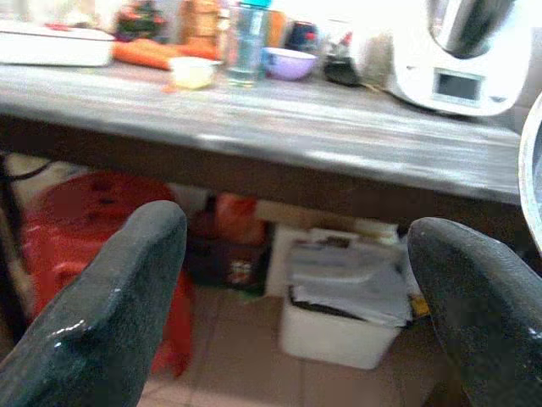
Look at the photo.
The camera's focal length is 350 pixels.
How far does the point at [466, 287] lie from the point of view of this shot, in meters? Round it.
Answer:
0.08 m.
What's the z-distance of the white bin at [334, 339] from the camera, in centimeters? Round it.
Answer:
92 cm.
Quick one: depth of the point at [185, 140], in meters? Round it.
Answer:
0.43 m.
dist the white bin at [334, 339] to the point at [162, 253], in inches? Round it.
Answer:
37 in.
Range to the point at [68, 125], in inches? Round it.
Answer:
17 in.
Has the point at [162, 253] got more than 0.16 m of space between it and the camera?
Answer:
No.
